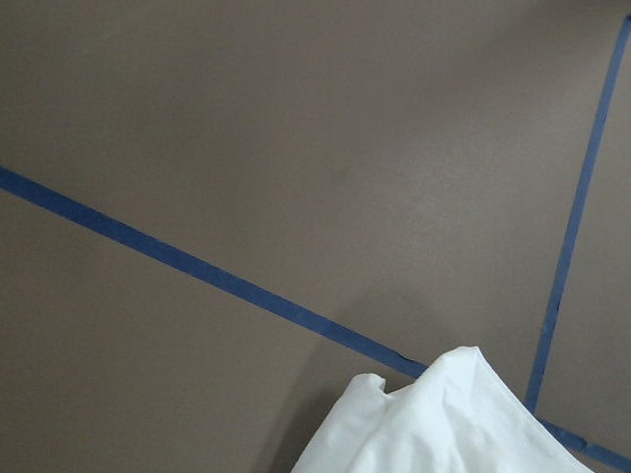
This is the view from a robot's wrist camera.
The depth of the surface at (233,196) is 0.301 m.
From the lens, the surface at (2,144) is about 0.269 m away.
The surface at (398,227) and the surface at (145,357) are 0.164 m apart.
